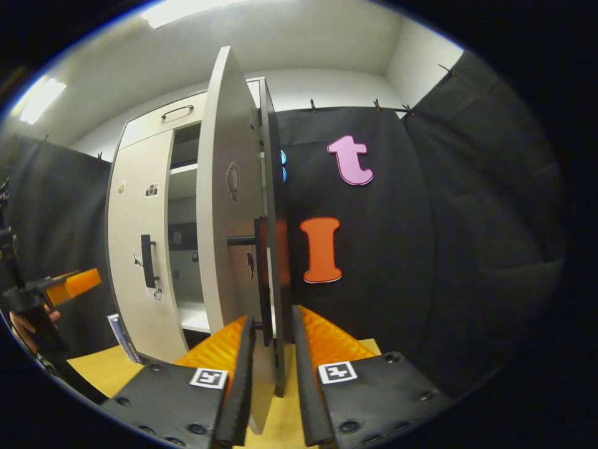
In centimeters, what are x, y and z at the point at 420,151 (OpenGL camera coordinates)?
(37.3, 24.4, -48.2)

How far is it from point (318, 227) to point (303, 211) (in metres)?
0.063

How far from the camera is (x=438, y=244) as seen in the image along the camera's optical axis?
0.476 metres

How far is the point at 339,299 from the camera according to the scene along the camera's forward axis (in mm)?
527

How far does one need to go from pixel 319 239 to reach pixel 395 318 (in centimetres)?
37.6

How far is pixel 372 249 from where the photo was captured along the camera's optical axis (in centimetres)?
51.8

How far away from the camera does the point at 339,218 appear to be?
0.527m

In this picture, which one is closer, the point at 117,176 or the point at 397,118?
the point at 117,176

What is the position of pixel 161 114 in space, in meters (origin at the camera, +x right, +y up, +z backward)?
(-0.280, 0.276, -0.288)

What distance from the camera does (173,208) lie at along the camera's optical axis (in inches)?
17.25

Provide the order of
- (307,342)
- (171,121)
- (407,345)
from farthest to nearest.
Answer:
(407,345) → (171,121) → (307,342)

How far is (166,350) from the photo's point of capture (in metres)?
0.270

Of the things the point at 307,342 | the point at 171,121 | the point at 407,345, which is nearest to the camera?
the point at 307,342

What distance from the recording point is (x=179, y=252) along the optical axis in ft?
1.425

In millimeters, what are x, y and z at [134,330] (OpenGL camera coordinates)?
(-374, -288, -280)

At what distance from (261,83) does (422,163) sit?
1.586 feet

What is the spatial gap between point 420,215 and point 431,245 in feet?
0.340

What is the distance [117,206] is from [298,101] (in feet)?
2.138

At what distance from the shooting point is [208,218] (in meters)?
0.106

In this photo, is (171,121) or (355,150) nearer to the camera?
(171,121)

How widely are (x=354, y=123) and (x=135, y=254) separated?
0.693 metres

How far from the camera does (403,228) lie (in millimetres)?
504

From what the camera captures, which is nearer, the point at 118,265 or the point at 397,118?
the point at 118,265
